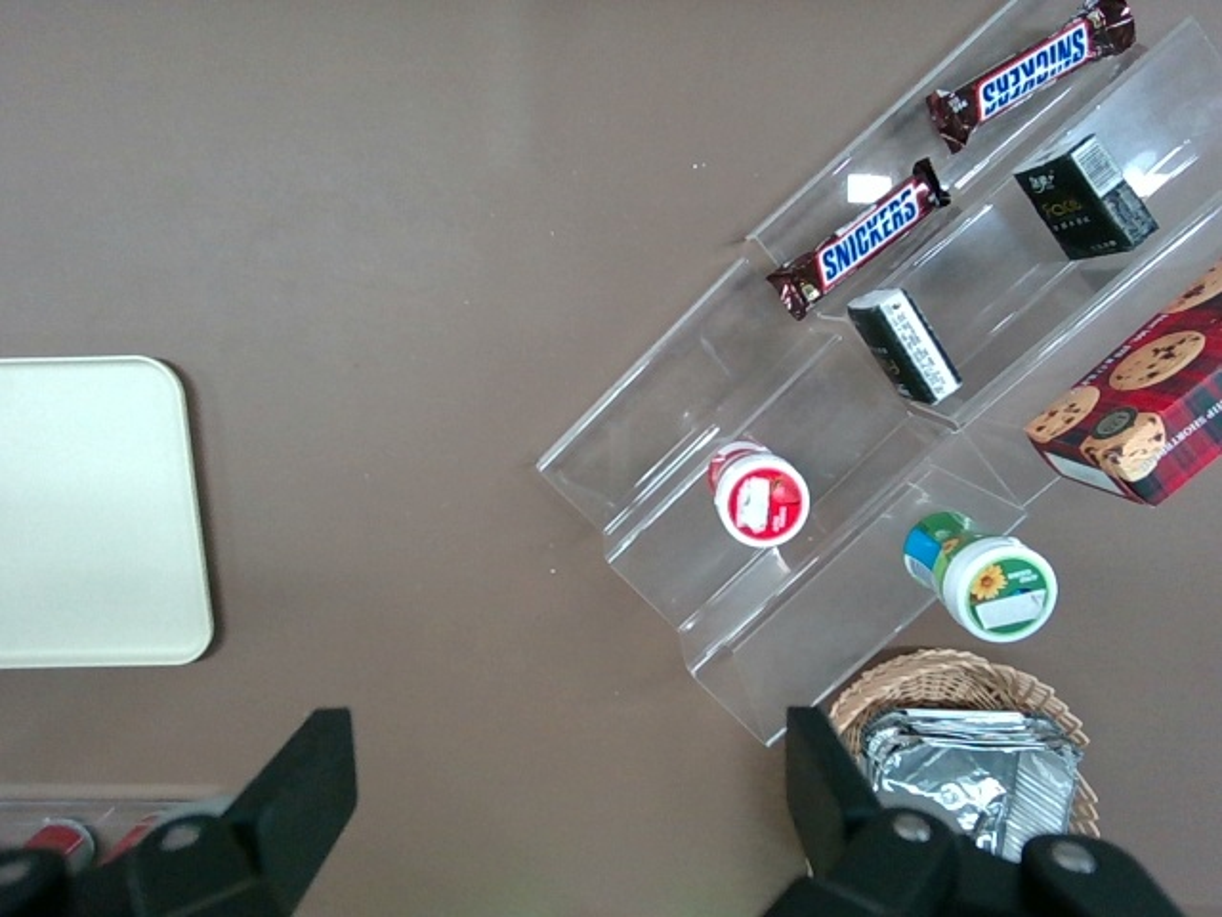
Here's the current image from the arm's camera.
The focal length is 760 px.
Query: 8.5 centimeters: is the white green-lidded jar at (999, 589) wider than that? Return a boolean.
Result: false
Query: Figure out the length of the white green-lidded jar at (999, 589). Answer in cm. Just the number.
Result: 8.5
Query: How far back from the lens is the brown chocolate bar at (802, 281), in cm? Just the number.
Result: 50.3
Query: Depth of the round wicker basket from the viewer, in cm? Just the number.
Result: 61.7
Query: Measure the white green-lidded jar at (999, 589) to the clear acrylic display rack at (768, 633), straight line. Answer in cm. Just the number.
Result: 20.0
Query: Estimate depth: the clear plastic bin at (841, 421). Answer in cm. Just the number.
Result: 60.3
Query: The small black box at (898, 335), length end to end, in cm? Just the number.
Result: 7.3
